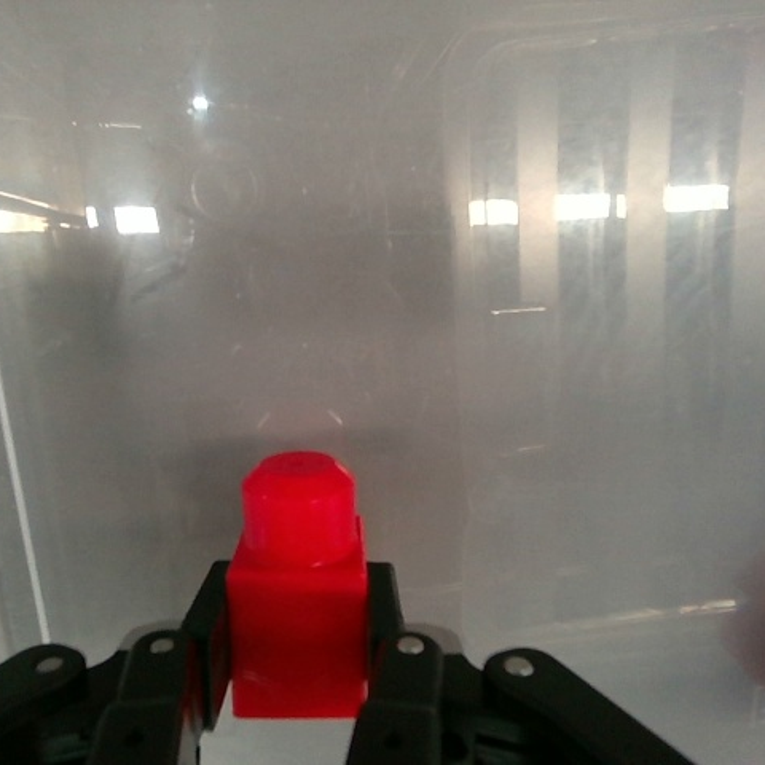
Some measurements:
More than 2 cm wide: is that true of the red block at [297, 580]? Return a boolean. True
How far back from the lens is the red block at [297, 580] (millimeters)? Estimated at 133 mm.
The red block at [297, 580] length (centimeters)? 6.1 cm or so.
